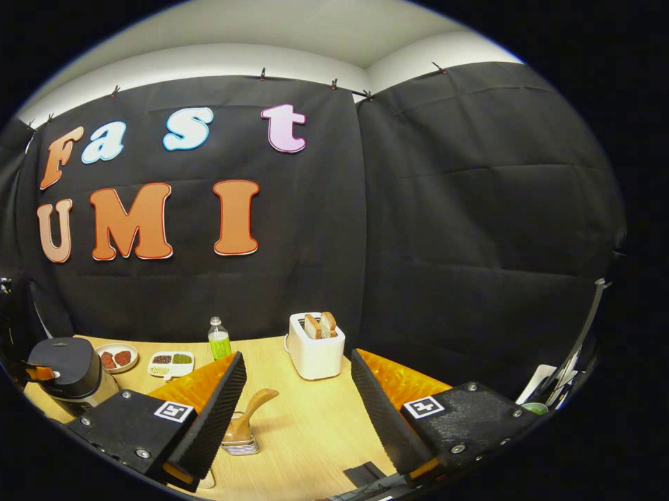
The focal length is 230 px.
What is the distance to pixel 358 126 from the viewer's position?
0.945m

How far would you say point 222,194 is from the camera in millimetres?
701

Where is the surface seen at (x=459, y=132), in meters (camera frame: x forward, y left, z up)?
(0.614, -0.486, 0.483)

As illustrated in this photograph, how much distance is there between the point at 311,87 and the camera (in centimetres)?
82.0

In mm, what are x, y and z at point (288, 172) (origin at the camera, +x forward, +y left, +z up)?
(815, 169, 348)

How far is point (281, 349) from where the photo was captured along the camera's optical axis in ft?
2.288

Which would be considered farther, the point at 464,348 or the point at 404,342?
the point at 404,342

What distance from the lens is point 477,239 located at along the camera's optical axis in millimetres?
627

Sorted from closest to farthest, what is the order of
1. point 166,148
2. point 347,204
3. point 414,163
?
point 166,148 < point 414,163 < point 347,204

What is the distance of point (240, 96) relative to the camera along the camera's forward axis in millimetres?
669

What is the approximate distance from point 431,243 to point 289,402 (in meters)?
0.721

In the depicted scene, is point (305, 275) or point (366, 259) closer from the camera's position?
point (305, 275)

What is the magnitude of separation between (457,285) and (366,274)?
1.399 ft

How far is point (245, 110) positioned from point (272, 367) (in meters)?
1.093

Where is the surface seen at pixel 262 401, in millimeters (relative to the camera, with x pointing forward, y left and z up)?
(261, 100, -273)

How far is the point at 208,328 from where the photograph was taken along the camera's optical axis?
2.370ft

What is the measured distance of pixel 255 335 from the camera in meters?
0.815

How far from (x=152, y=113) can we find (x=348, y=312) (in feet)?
4.375

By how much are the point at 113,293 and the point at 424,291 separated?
1202 mm

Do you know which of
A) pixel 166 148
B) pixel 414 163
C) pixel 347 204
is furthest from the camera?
pixel 347 204

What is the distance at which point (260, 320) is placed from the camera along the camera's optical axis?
2.689ft

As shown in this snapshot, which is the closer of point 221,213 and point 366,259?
point 221,213

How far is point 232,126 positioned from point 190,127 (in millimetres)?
170
